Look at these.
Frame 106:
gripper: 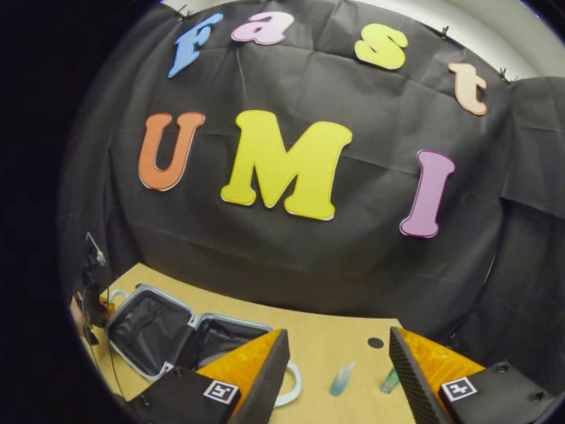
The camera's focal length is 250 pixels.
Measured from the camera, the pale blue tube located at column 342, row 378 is 0.386 metres away.
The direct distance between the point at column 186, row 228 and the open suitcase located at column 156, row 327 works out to 0.413 metres.
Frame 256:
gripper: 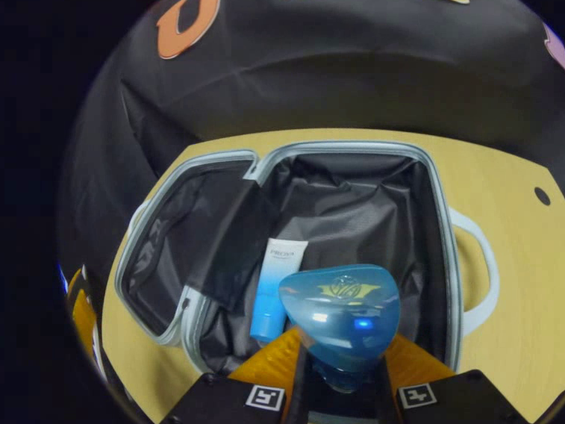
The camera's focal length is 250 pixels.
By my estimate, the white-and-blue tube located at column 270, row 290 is 0.259 metres from the camera.
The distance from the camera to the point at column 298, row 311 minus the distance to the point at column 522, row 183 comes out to -0.221 metres.
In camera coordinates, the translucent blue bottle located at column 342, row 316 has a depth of 0.077 metres.
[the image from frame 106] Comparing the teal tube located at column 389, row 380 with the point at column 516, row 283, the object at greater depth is the point at column 516, row 283.
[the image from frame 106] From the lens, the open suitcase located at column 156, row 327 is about 0.565 metres away.
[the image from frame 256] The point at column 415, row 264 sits 0.240 metres from the camera.
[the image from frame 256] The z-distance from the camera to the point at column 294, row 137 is 0.532 metres.
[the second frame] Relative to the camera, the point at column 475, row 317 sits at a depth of 0.143 metres.
